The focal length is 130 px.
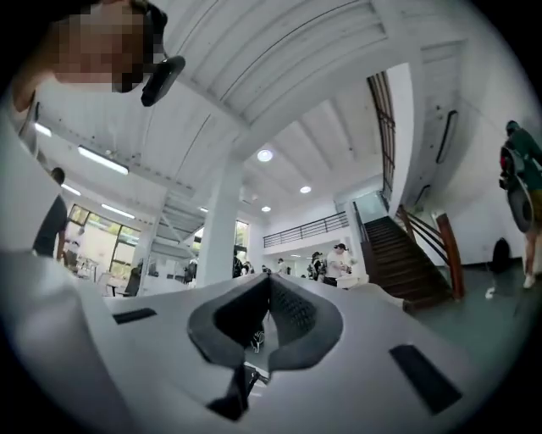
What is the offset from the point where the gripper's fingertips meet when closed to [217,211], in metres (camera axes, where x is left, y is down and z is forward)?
(0.481, -0.065, 1.016)

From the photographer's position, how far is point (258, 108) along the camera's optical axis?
1.269 m

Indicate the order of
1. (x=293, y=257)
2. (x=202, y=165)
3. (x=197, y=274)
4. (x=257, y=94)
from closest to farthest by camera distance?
(x=197, y=274) < (x=257, y=94) < (x=202, y=165) < (x=293, y=257)

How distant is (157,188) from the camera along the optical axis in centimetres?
242.4

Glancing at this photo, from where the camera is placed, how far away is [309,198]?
6.867 metres

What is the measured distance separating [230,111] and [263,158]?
3374 mm

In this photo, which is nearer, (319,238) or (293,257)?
(319,238)

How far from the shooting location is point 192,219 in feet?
4.966

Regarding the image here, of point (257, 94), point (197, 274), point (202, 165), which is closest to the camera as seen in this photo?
point (197, 274)

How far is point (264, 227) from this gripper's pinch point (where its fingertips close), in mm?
8140

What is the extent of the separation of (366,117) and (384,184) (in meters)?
2.721

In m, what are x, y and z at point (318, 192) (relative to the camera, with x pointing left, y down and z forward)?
(-2.541, -1.069, 6.548)

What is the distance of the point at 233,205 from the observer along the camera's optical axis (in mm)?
1276

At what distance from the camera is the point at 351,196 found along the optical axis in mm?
5466

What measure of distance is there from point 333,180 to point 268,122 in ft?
19.361

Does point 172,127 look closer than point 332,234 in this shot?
Yes

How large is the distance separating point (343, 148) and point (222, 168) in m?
5.957

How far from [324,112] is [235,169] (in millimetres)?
4628

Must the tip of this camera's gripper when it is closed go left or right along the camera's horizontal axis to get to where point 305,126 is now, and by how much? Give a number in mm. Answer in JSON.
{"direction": "right", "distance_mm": 1381}

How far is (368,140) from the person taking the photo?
4.448m

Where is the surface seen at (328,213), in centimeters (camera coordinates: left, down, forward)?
(-281.5, 1.7, 591.8)

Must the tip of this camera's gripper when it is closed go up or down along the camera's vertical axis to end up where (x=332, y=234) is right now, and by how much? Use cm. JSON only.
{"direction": "down", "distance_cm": 91.6}

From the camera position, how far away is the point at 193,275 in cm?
429.8

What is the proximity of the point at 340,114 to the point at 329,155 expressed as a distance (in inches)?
81.47

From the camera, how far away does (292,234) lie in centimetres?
666.7

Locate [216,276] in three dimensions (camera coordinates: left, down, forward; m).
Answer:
(0.427, 0.506, 0.907)
